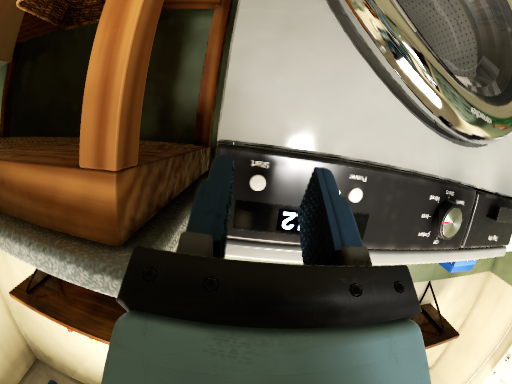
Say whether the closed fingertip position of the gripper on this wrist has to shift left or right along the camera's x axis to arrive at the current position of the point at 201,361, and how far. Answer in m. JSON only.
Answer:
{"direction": "left", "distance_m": 0.020}

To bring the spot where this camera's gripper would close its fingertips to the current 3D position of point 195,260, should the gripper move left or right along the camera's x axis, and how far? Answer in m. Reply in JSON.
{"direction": "left", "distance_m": 0.025}

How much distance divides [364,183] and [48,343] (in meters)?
2.379

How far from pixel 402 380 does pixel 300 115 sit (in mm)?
219

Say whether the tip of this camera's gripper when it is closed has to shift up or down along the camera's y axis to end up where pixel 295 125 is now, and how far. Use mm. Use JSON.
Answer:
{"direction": "up", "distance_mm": 63}

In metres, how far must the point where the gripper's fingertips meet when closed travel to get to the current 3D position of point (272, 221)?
0.112

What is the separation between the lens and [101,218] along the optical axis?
202 millimetres

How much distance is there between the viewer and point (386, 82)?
0.718 feet

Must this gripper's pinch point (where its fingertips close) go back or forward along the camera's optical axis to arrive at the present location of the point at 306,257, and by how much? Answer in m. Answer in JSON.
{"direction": "back", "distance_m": 0.019}

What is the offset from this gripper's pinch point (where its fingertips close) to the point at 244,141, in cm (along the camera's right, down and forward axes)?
(-1.9, -4.7, 9.2)

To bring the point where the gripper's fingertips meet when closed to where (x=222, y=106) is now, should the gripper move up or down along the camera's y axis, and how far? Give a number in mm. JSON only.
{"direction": "up", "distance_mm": 81}

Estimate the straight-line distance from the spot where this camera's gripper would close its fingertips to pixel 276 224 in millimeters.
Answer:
115

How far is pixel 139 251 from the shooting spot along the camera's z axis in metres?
0.063

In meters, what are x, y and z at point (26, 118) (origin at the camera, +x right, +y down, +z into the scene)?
(-1.141, -0.365, 0.717)

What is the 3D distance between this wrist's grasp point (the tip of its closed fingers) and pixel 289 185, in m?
0.103

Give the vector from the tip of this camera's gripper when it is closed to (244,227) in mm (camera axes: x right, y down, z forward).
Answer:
(-19, 39, 108)

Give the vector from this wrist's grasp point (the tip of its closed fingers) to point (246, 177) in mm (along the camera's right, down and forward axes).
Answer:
(-17, -12, 96)

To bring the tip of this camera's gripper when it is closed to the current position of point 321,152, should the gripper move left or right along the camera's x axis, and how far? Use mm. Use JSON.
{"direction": "right", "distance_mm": 59}

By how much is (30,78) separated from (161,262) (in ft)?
4.537

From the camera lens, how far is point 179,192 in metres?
0.436
